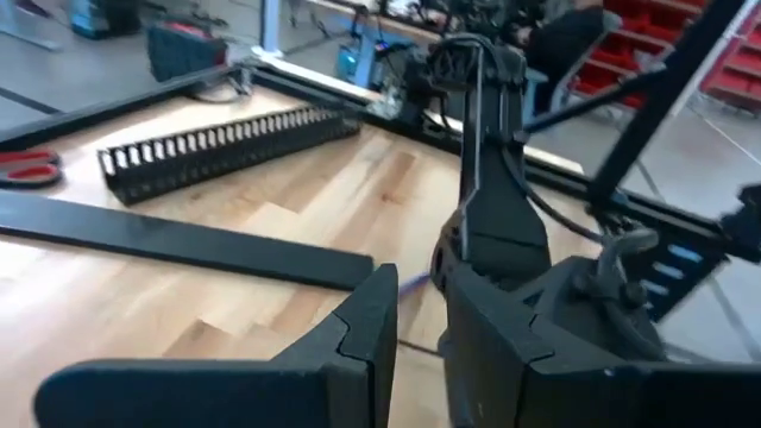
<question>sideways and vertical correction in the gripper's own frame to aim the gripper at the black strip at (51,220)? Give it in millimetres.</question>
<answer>Left: 327 mm; down: 71 mm.</answer>
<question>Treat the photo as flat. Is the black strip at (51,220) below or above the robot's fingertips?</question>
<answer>Above.</answer>
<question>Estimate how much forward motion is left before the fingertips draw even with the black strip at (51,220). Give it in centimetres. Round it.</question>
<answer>24 cm.</answer>
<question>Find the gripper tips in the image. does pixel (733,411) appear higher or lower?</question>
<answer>Lower.</answer>
